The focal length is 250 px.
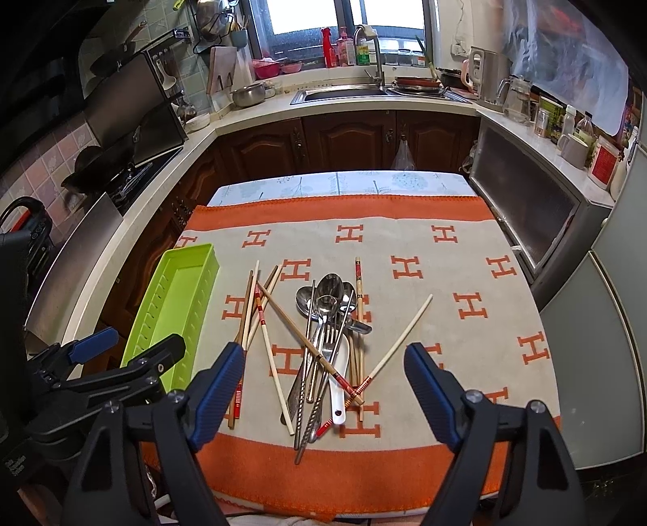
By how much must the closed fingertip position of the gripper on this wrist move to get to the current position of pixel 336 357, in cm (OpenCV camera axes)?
(1.3, 5.8, 15.5)

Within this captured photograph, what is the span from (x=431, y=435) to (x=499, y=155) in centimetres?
95.4

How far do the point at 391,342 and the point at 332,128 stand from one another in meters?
0.850

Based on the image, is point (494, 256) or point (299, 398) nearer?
point (299, 398)

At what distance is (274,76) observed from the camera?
1.024m

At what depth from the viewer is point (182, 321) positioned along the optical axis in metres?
0.351

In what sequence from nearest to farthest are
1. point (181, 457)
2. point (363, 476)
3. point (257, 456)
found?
point (181, 457) < point (363, 476) < point (257, 456)

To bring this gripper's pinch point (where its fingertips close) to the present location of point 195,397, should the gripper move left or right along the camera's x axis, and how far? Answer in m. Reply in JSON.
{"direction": "left", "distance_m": 0.049}

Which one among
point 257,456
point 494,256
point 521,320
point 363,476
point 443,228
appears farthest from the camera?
point 443,228

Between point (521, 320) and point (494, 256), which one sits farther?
point (494, 256)

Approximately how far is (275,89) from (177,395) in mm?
1467

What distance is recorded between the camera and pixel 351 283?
1.186ft

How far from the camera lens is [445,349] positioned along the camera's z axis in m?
0.279

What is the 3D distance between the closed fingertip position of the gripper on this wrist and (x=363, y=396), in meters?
0.167

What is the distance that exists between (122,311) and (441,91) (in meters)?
1.428

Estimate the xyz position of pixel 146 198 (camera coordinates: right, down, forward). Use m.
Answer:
(-0.441, -0.197, 0.475)

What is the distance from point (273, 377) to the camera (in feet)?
0.924

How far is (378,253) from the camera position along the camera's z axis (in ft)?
1.286

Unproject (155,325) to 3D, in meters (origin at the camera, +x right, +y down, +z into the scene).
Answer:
(-0.293, 0.082, 0.349)

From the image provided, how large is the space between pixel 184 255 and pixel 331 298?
11.48 inches

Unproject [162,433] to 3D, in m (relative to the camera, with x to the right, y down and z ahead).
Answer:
(-0.052, 0.050, 0.055)

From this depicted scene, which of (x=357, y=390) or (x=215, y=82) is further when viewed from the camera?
(x=215, y=82)

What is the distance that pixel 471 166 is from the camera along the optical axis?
90.0 centimetres

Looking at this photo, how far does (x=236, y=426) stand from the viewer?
9.75 inches

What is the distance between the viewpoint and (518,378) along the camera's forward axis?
230 millimetres

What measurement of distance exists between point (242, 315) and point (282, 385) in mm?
118

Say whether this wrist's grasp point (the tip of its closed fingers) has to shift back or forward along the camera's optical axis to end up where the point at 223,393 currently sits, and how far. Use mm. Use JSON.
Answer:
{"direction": "back", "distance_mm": 40}
